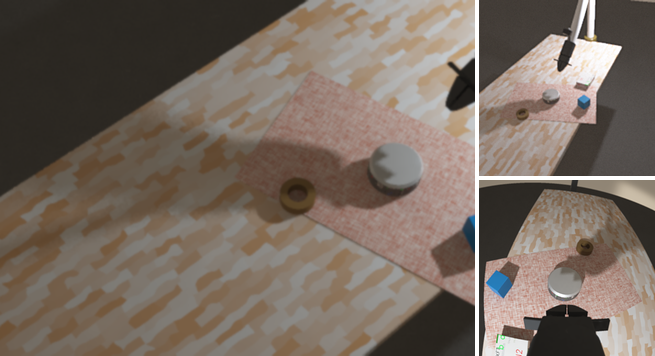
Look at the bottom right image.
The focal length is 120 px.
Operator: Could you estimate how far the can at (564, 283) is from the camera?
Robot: 27.6 cm
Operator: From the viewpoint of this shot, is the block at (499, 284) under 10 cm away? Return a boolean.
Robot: False
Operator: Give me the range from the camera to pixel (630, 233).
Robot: 53.8 cm
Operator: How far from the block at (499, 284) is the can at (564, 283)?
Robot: 15.3 cm
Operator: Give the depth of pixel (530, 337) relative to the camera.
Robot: 22.2 cm
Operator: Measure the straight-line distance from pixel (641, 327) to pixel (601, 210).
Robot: 63.8 cm
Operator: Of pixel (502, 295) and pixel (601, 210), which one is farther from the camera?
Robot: Pixel (601, 210)
